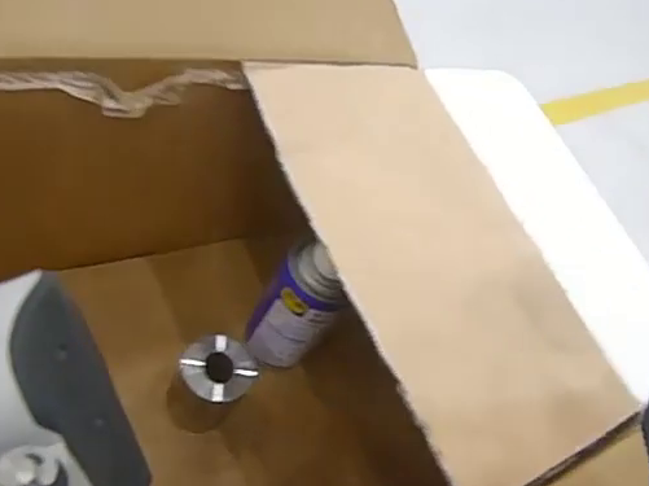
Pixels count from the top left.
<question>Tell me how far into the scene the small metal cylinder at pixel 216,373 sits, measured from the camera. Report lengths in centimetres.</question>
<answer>34.4</answer>
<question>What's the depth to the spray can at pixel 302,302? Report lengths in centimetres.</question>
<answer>34.4</answer>
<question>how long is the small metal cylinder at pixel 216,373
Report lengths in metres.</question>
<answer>0.058</answer>
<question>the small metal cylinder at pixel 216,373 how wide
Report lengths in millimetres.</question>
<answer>37</answer>
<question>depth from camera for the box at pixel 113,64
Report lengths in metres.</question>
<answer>0.265</answer>
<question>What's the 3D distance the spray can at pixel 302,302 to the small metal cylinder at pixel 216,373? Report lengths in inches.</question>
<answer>2.4</answer>
